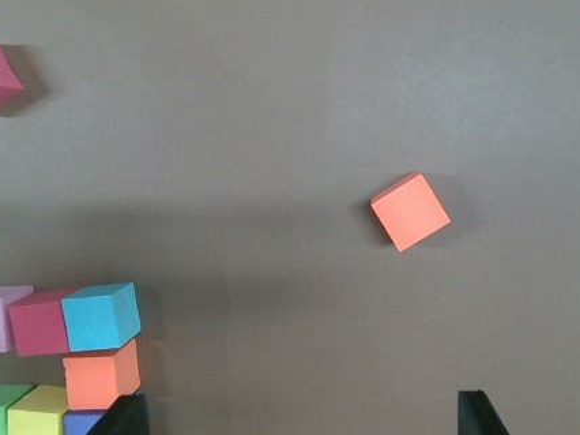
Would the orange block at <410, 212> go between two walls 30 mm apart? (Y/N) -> N
